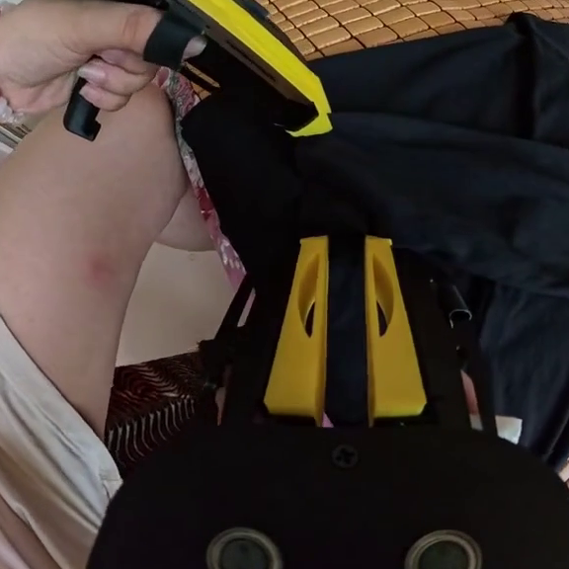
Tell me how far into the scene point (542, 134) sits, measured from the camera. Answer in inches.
That's 5.4 in.
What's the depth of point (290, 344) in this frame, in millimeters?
Maybe 78 mm.
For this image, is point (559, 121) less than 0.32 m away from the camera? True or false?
True.
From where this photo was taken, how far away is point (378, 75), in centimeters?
17.6 cm from the camera.
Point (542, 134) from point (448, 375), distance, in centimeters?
Around 23.4 cm.
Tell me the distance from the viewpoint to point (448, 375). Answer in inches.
It's 2.4 in away.
